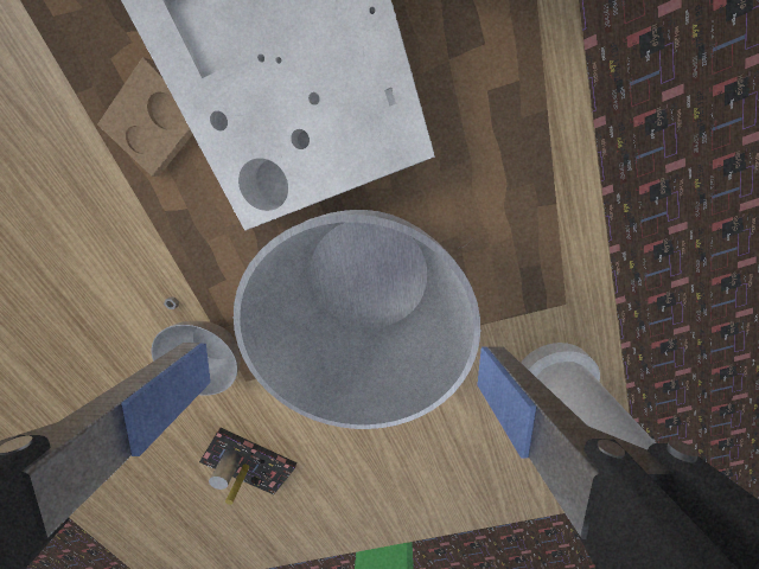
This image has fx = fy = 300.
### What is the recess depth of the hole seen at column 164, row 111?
Around 0.5 cm

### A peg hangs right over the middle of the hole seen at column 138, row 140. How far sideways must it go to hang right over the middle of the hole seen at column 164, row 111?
Around 3.9 cm

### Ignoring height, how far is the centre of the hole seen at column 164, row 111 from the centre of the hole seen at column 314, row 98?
Around 14.8 cm

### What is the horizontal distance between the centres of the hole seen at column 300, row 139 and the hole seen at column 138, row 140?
Around 16.6 cm

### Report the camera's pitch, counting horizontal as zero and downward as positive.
Around 67°

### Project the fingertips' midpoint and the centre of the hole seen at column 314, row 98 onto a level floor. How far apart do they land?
Around 12.4 cm

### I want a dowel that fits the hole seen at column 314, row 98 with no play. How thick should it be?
Around 0.9 cm

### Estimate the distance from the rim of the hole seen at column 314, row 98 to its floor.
Around 0.7 cm

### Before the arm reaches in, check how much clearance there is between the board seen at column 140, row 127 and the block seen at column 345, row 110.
Around 0.7 cm

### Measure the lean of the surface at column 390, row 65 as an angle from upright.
Around 90°

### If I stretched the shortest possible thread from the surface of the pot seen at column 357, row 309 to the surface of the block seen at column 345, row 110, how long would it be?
Around 1.5 cm

